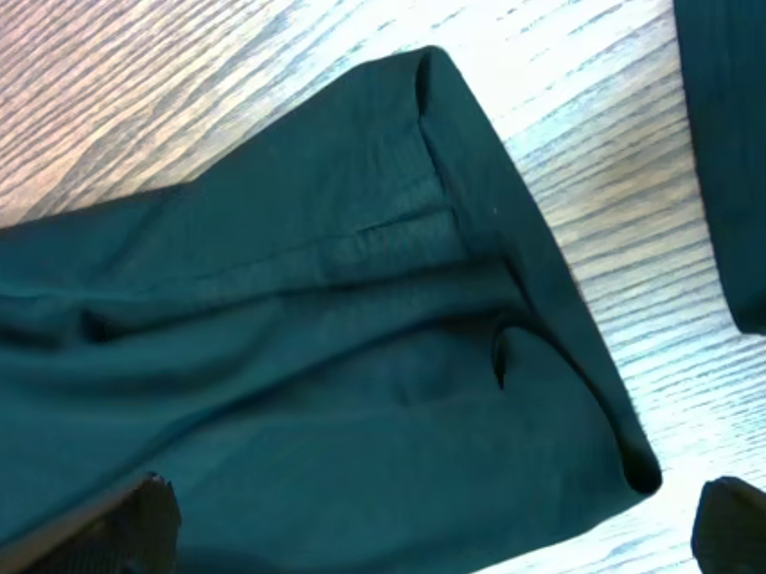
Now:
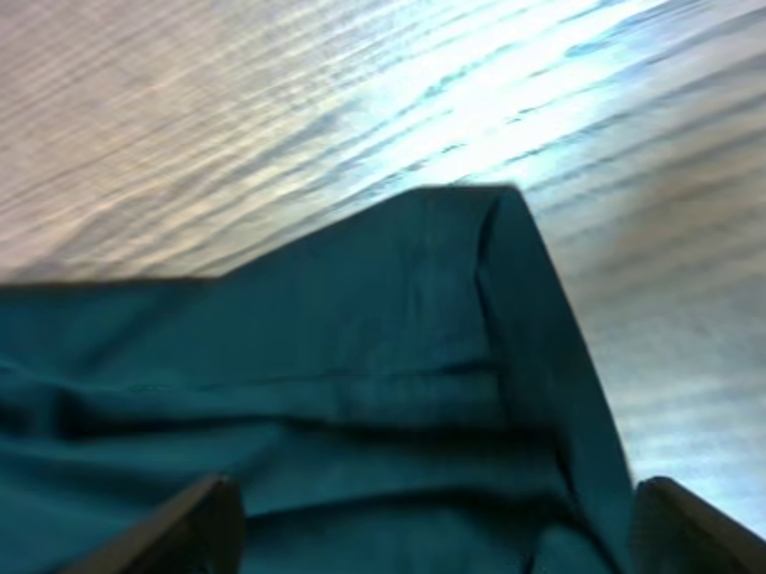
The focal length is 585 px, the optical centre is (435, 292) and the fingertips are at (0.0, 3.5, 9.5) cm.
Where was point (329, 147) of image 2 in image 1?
[285, 43]
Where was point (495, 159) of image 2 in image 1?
[421, 29]
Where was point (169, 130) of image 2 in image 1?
[147, 53]
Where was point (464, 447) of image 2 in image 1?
[433, 279]
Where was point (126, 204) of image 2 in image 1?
[119, 128]
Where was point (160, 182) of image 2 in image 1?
[146, 102]
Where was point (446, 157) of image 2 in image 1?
[381, 34]
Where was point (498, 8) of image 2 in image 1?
out of view
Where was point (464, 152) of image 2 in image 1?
[395, 26]
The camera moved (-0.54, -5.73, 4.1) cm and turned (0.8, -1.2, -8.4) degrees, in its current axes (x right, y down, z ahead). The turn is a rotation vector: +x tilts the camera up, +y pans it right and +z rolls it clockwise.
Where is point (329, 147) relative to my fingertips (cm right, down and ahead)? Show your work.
Match in image 1: (285, 43)
Lens distortion: small
With the camera's turn undone = (285, 43) rotated by (-0.8, 1.2, 8.4) degrees = (336, 36)
Parallax in y = 36 − 147 = -111 px
Pixels from centre = 36 − 292 = -256 px
Depth = (focal length × move down − pixels from centre × move ahead) ÷ parallax = (585 × (-5.73) − (-256) × 4.1) ÷ (-111) = (-3352.05 − (-1049.6)) ÷ (-111) = -2302.45 ÷ (-111) = 20.7 cm
Right of the camera = (x − centre x) × depth ÷ focal length = (329 − 435) × 20.7 ÷ 585 = -3.8 cm
Down from the camera = (y − centre y) × depth ÷ focal length = (147 − 292) × 20.7 ÷ 585 = -5.1 cm
Offset = (right, down, depth) − fingertips = (-3.8, -5.1, 20.7) − (0.0, 3.5, 9.5) = (-3.8, -8.6, 11.2) cm
Between the fingers? no
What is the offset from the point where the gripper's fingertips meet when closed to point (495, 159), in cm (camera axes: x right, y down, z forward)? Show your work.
Match in image 1: (421, 29)
Lens distortion: small
With the camera's turn undone = (421, 29) rotated by (-0.8, 1.2, 8.4) degrees = (471, 40)
Parallax in y = 40 − 159 = -119 px
Pixels from centre = 40 − 292 = -252 px
Depth = (focal length × move down − pixels from centre × move ahead) ÷ parallax = (585 × (-5.73) − (-252) × 4.1) ÷ (-119) = (-3352.05 − (-1033.2)) ÷ (-119) = -2318.85 ÷ (-119) = 19.5 cm
Right of the camera = (x − centre x) × depth ÷ focal length = (495 − 435) × 19.5 ÷ 585 = 2.0 cm
Down from the camera = (y − centre y) × depth ÷ focal length = (159 − 292) × 19.5 ÷ 585 = -4.4 cm
Offset = (right, down, depth) − fingertips = (2.0, -4.4, 19.5) − (0.0, 3.5, 9.5) = (2.0, -7.9, 10.0) cm
Between the fingers? no
